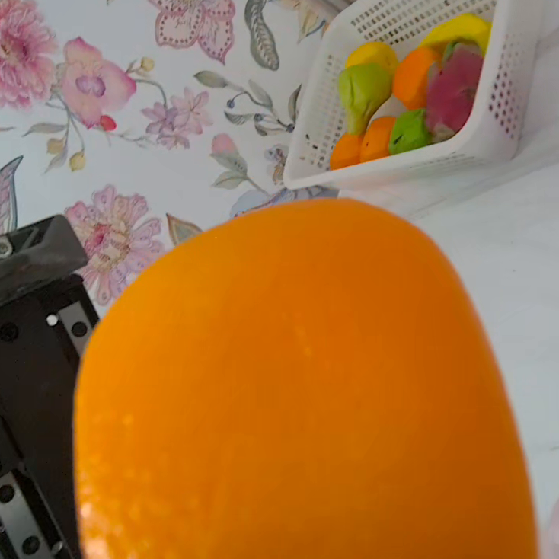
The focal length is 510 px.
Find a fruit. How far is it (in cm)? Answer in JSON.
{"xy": [407, 97], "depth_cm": 63.5}
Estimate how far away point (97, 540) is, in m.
0.057
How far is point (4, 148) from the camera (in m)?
0.643
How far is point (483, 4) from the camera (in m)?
0.613
